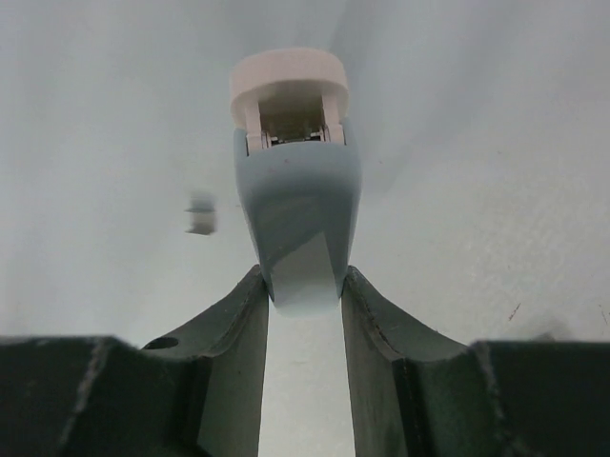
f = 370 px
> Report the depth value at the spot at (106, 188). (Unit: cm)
22 centimetres
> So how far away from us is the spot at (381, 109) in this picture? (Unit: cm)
17 centimetres
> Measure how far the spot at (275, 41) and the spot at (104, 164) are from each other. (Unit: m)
0.12 metres
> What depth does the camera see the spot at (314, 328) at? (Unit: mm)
213 millimetres
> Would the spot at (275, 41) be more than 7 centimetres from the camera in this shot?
yes
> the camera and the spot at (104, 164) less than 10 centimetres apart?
no
